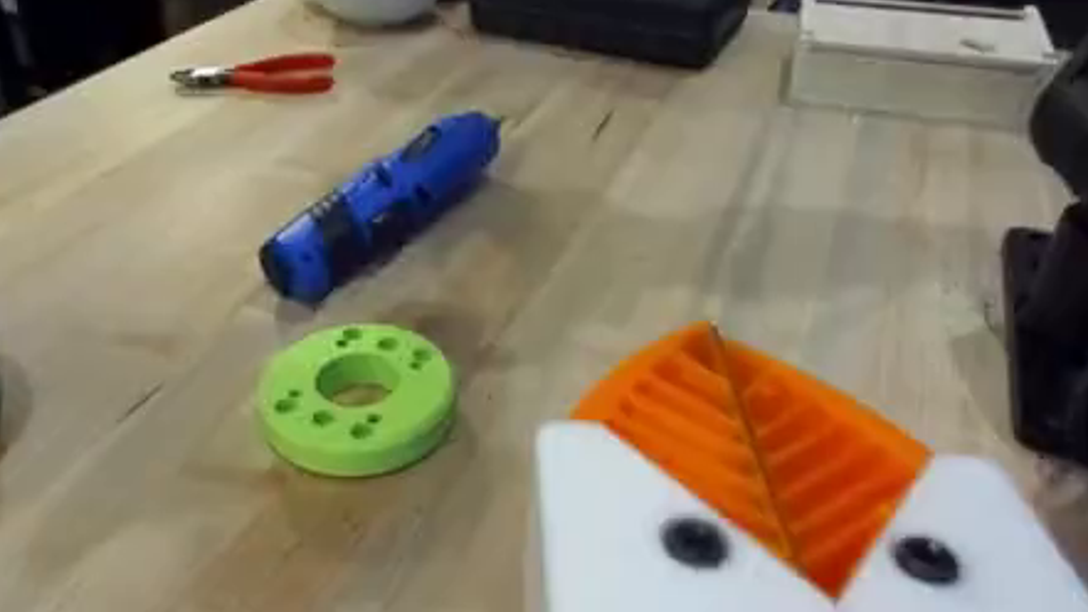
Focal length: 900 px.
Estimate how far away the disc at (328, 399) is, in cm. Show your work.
Physical size ≈ 8.7 cm
Endpoints: (257, 399), (455, 399)
Apparent size = 455 - 257 = 198 px
Depth = focal length * physical size / apparent size = 900 * 8.7 / 198 = 39.5 cm
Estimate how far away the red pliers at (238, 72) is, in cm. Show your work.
Physical size ≈ 12.7 cm
Endpoints: (173, 72), (329, 72)
Apparent size = 329 - 173 = 156 px
Depth = focal length * physical size / apparent size = 900 * 12.7 / 156 = 73.3 cm
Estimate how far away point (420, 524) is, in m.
0.37
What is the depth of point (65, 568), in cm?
34.7
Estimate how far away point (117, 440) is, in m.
0.40
